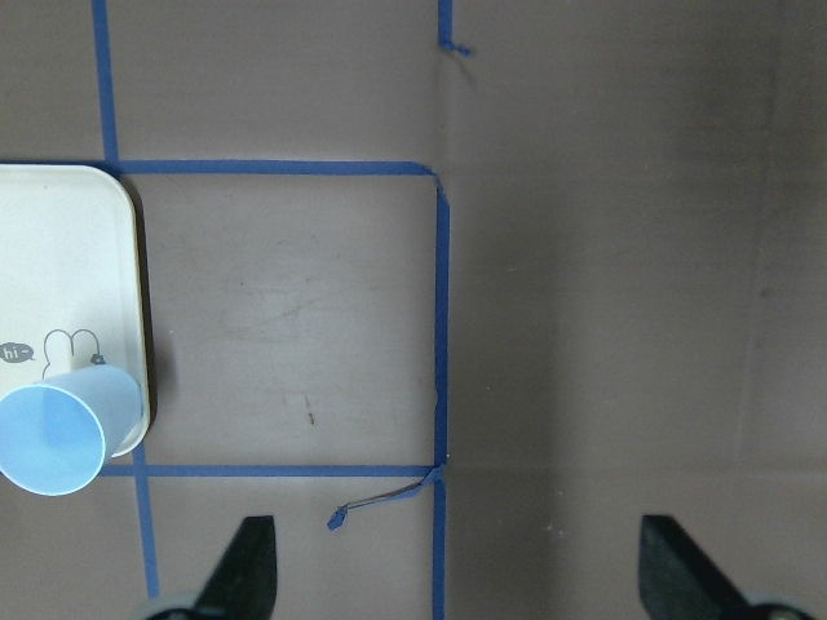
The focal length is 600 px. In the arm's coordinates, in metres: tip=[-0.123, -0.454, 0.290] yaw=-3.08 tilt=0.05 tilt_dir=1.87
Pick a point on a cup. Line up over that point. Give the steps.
Cup: pixel (65, 425)
Going straight down, the gripper lands at: (431, 325)
Error right in the image ≈ -0.277 m
Error up in the image ≈ -0.065 m
Image right, in the arm's axes = (cos(yaw), sin(yaw)) = (cos(-3.08), sin(-3.08)) = (-0.998, -0.062)
Image up, in the arm's axes = (-sin(yaw), cos(yaw)) = (0.062, -0.998)
Move = error right × image right + error up × image up = -0.277 × (-0.998, -0.062) + (-0.065) × (0.062, -0.998) = (0.272, 0.082) m
Goal = tip + move = (-0.123, -0.454) + (0.272, 0.082) = (0.149, -0.372) m
Distance to move = √(0.272² + 0.082²) = 0.284 m
Already lined up (within 0.02 m)? 0.284 ≥ 0.02, so no
